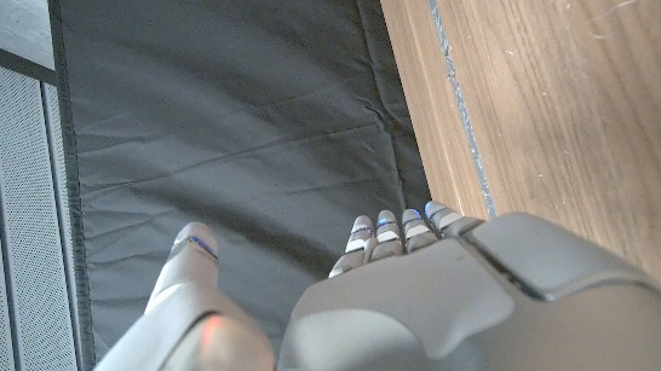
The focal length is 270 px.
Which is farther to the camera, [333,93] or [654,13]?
[333,93]

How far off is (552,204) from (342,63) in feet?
1.74

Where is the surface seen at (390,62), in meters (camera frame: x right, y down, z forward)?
(0.133, -0.251, 0.595)

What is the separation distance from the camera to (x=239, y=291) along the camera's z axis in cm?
61.9

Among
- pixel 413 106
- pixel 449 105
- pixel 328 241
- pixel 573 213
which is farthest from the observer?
pixel 328 241

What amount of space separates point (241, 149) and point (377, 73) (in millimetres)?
351

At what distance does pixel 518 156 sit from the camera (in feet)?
0.65

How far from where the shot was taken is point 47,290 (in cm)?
133.6

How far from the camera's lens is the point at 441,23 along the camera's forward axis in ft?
0.93

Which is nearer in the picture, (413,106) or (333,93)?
(413,106)

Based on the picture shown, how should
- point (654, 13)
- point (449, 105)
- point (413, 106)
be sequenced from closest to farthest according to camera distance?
point (654, 13)
point (449, 105)
point (413, 106)

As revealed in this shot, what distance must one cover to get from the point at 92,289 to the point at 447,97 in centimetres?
86.7

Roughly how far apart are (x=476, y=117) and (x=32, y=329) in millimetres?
1962

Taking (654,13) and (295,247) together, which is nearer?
(654,13)

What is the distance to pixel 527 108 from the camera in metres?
0.18

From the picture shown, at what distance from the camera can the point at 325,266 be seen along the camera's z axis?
59.6 centimetres

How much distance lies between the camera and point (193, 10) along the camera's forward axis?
0.69 metres

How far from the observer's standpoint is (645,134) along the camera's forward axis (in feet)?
0.35

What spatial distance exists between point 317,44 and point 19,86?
1.69 metres

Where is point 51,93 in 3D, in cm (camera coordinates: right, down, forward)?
(-142.3, -43.2, 143.2)

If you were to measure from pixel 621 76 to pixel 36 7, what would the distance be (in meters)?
1.81

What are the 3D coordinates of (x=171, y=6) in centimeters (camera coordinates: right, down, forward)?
(-40.4, -41.9, 70.6)

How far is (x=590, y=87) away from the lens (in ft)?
0.42
